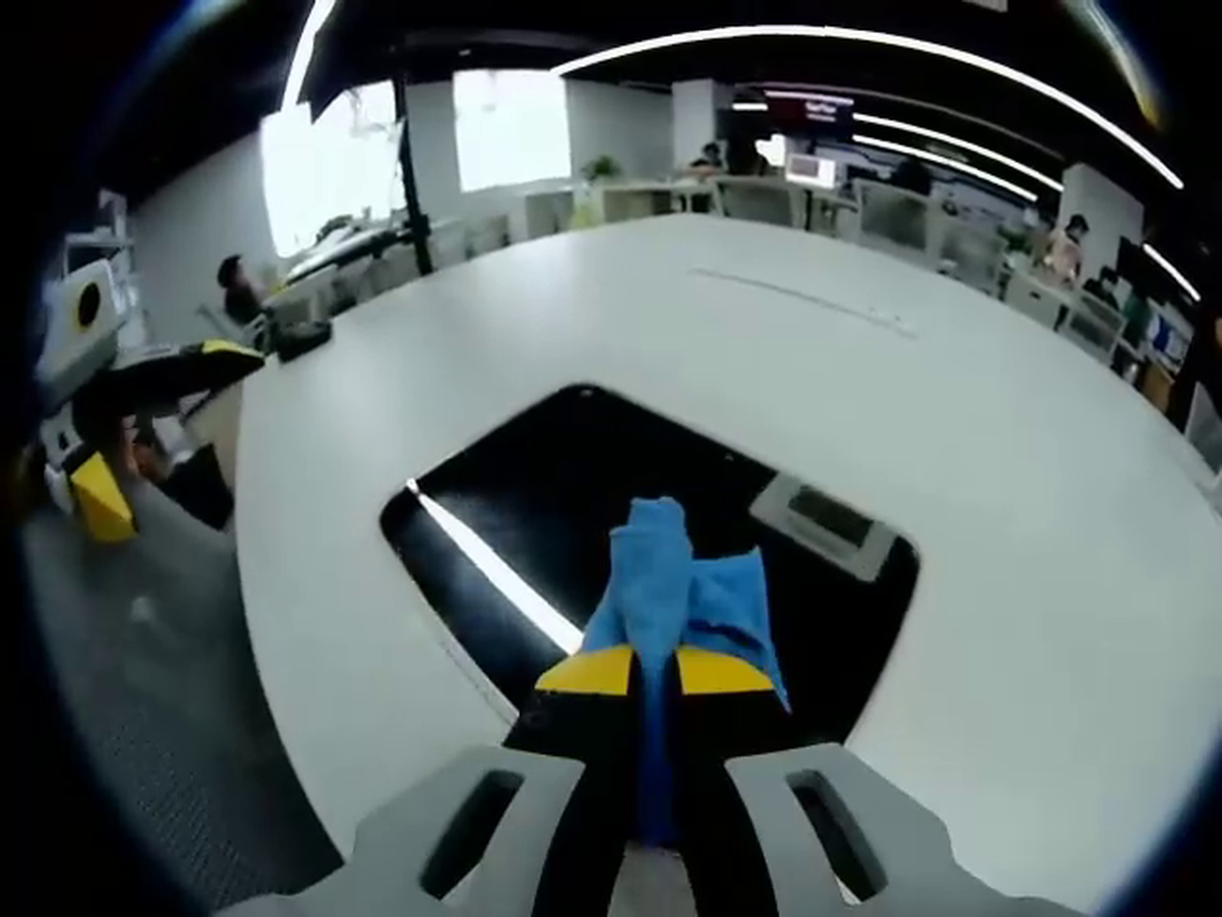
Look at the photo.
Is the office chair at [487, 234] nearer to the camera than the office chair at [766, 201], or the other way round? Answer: the office chair at [766, 201]
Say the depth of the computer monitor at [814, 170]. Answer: about 206.9 centimetres
